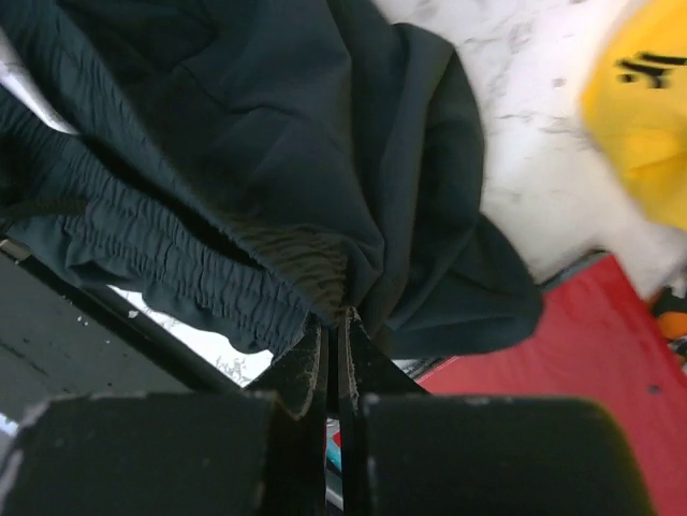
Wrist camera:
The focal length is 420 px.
**Of the spot at pixel (377, 362) and the spot at pixel (663, 404), which lies nearer to the camera?**
The spot at pixel (377, 362).

**Is the spot at pixel (315, 286) out past 0.19 metres from the camera? Yes or no?**
no

**Depth comparison between the spot at pixel (664, 483) and the spot at pixel (265, 125): which is farther?**
The spot at pixel (664, 483) is farther.

**Depth of the spot at pixel (655, 123) from the viewer, in m?**
Depth: 0.220 metres.

**Tell me how far into the scene the spot at pixel (293, 85) sits, measured from the camera. Give it in m.**
Its depth is about 0.226 metres.

**What's the 3D distance the spot at pixel (655, 123) to the spot at pixel (315, 286), in m?**
Approximately 0.208 metres.

